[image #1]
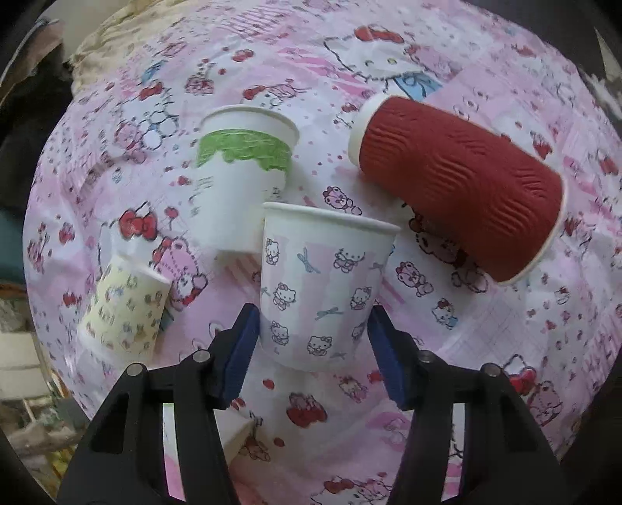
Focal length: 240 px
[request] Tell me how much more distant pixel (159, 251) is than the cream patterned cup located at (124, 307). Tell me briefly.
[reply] Around 6.0cm, I think.
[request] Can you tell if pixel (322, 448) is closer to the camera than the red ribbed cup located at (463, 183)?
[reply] no
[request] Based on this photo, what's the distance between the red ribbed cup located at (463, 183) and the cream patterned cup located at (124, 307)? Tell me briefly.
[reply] approx 21.1cm
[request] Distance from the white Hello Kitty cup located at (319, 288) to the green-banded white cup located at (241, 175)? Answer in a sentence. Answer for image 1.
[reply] I'd say 7.2cm.
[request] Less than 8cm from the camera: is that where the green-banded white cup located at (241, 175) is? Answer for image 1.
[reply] no
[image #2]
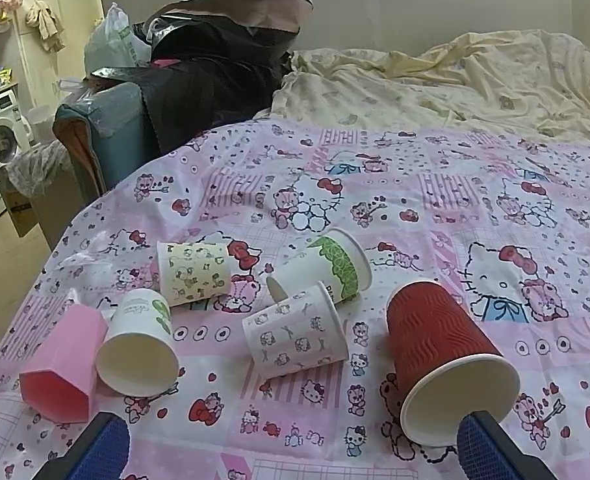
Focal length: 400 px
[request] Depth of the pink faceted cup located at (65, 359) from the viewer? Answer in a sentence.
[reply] It's about 26.5cm away.
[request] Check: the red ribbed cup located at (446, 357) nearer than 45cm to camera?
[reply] yes
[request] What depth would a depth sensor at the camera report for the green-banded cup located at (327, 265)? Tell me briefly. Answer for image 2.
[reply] 36.1cm or so.
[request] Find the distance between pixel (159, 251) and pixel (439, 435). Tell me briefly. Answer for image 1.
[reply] roughly 21.8cm
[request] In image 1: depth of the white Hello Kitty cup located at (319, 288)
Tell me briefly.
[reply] 9.4cm or so.
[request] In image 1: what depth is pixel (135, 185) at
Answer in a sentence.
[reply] Its depth is about 19.7cm.
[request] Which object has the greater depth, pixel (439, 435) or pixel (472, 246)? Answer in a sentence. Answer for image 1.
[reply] Pixel (472, 246) lies farther out.
